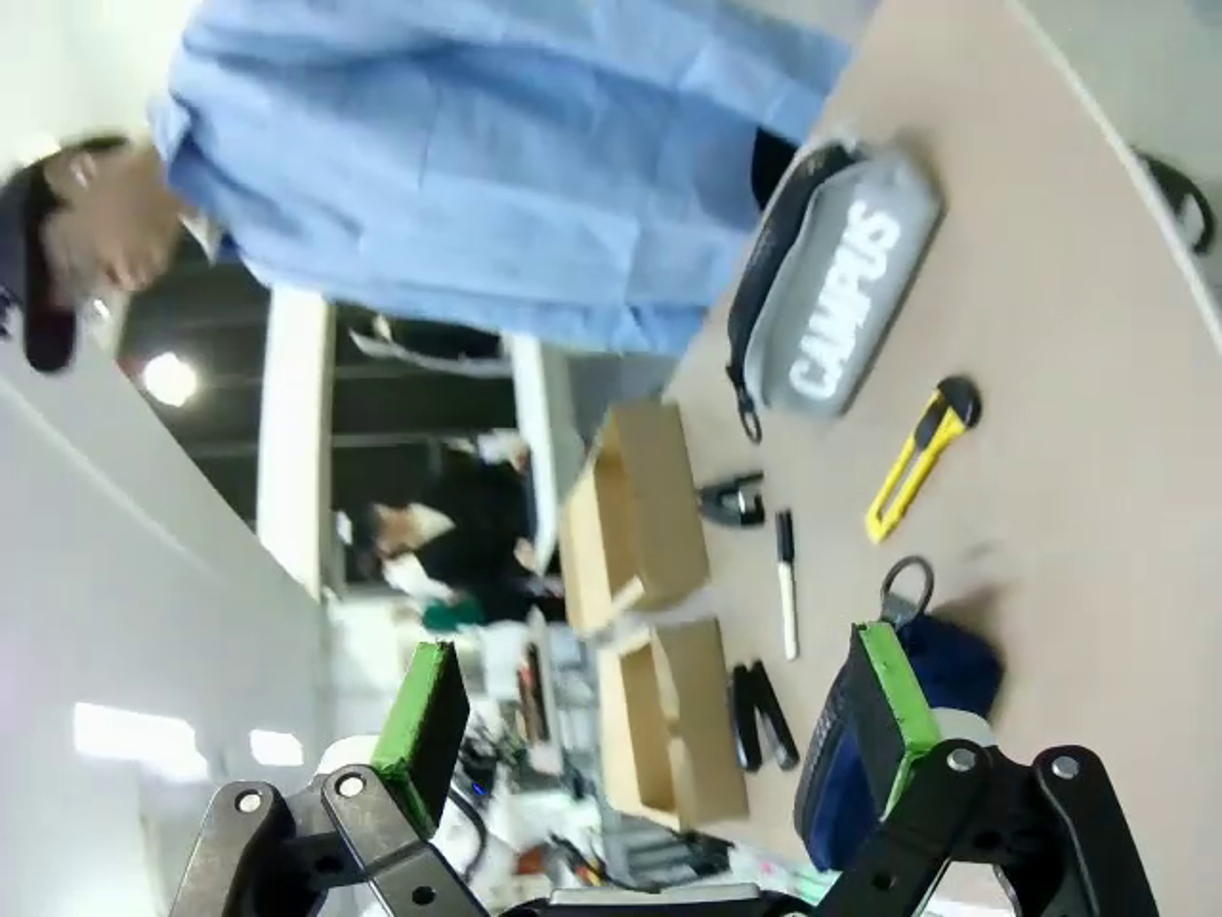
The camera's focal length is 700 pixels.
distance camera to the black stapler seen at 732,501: 71 centimetres
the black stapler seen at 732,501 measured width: 5 centimetres
